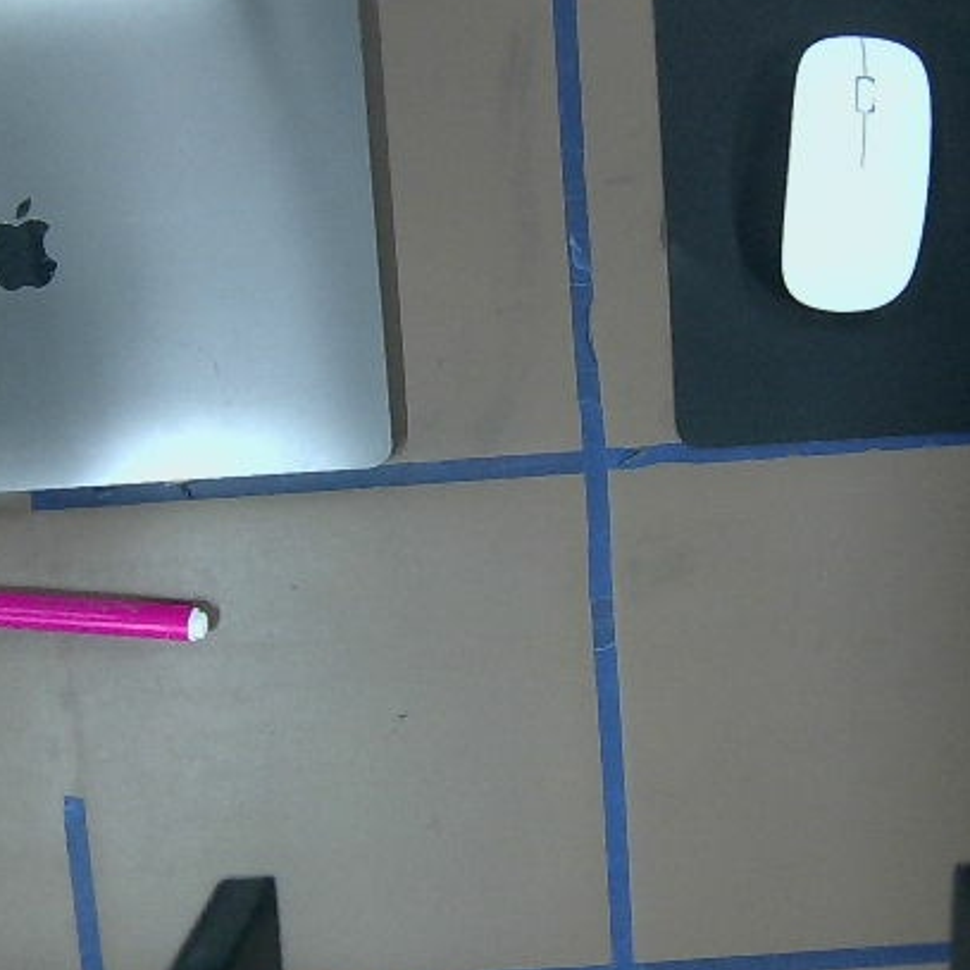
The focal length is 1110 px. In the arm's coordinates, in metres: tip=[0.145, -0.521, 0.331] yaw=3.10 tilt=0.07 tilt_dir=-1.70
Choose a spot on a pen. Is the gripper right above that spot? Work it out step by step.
Pen: at (158, 620)
Spot straight below the gripper: (557, 602)
Error right in the image ~ -0.171 m
Error up in the image ~ -0.001 m
Image right, in the arm's axes = (cos(yaw), sin(yaw)) = (cos(3.10), sin(3.10)) = (-0.999, 0.042)
Image up, in the arm's axes = (-sin(yaw), cos(yaw)) = (-0.042, -0.999)
Move = error right * image right + error up * image up = -0.171 * (-0.999, 0.042) + (-0.001) * (-0.042, -0.999) = (0.171, -0.006) m
Goal = tip + move = (0.145, -0.521) + (0.171, -0.006) = (0.316, -0.527) m
Length of the move = sqrt(0.171**2 + (-0.006)**2) = 0.171 m
Lined up (within 0.02 m)? 0.171 >= 0.02, so no
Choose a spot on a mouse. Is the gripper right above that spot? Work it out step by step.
Mouse: at (859, 151)
Spot straight below the gripper: (557, 602)
Error right in the image ~ 0.126 m
Error up in the image ~ 0.185 m
Image right, in the arm's axes = (cos(yaw), sin(yaw)) = (cos(3.10), sin(3.10)) = (-0.999, 0.042)
Image up, in the arm's axes = (-sin(yaw), cos(yaw)) = (-0.042, -0.999)
Move = error right * image right + error up * image up = 0.126 * (-0.999, 0.042) + 0.185 * (-0.042, -0.999) = (-0.134, -0.180) m
Goal = tip + move = (0.145, -0.521) + (-0.134, -0.180) = (0.011, -0.701) m
Length of the move = sqrt((-0.134)**2 + (-0.180)**2) = 0.224 m
Lined up (within 0.02 m)? 0.224 >= 0.02, so no
